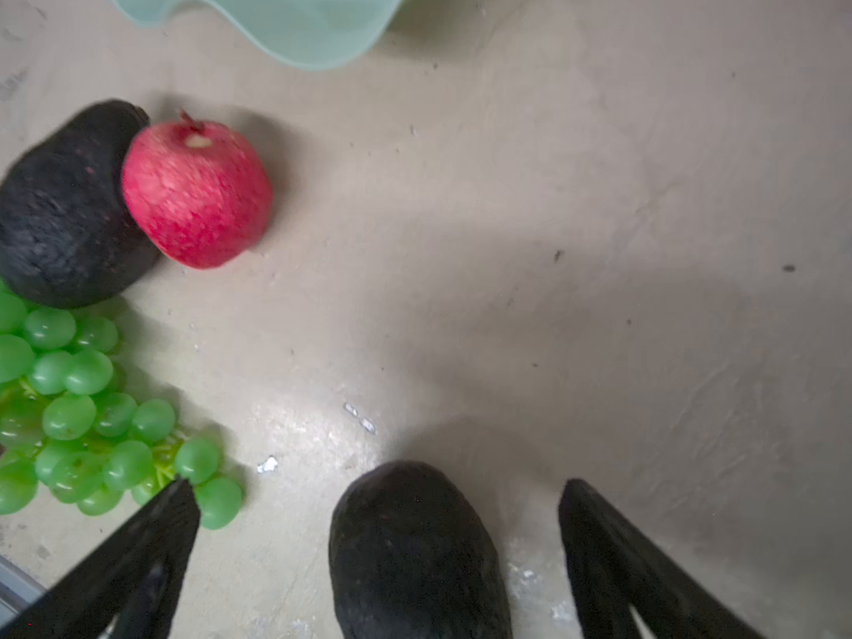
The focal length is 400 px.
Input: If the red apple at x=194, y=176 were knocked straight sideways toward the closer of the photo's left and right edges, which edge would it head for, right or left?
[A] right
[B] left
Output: [B]
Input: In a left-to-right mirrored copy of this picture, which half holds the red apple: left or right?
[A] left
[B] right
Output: [B]
